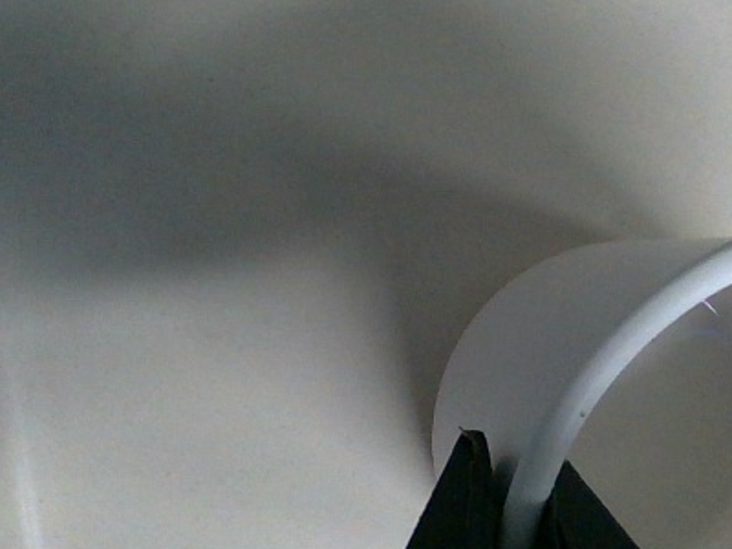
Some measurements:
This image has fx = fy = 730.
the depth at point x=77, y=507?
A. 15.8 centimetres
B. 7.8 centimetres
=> A
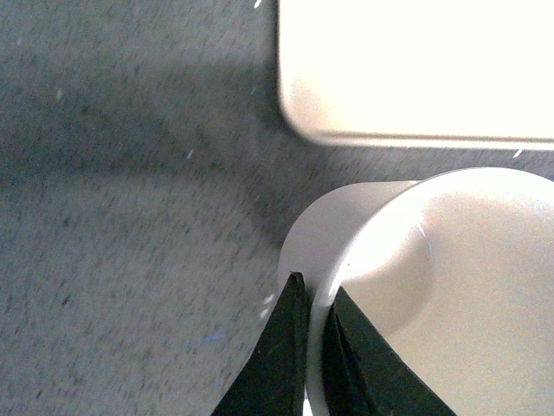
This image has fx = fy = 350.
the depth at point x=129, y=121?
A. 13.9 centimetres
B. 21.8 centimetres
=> B
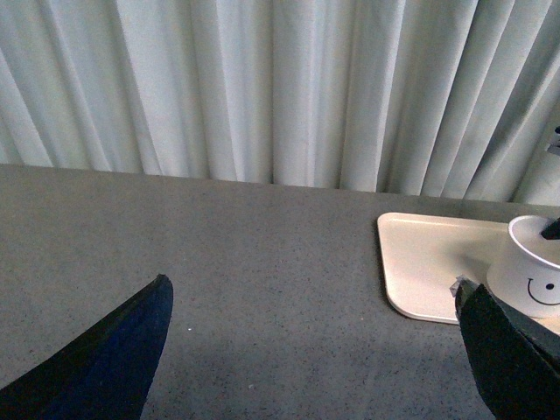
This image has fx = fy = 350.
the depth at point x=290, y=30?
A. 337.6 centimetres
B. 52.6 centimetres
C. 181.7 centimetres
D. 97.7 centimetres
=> B
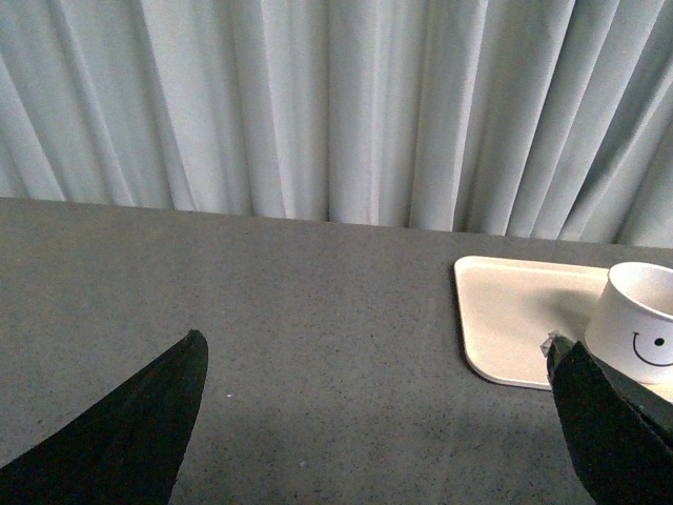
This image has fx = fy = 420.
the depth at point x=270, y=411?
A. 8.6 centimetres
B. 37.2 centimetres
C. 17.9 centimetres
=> B
